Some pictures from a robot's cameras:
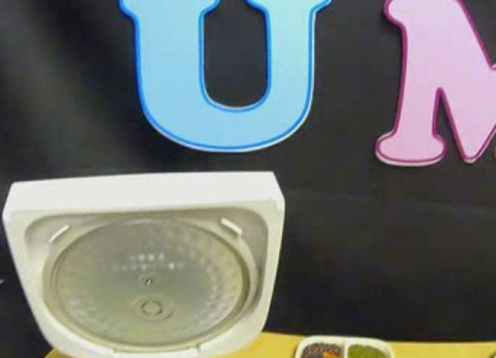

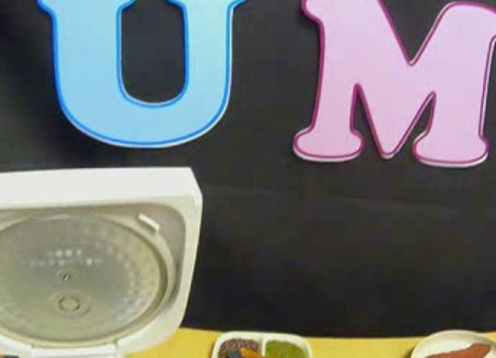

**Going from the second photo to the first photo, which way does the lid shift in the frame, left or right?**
right

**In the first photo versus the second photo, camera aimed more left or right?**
left

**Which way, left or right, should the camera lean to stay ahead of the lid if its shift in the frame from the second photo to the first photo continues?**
right

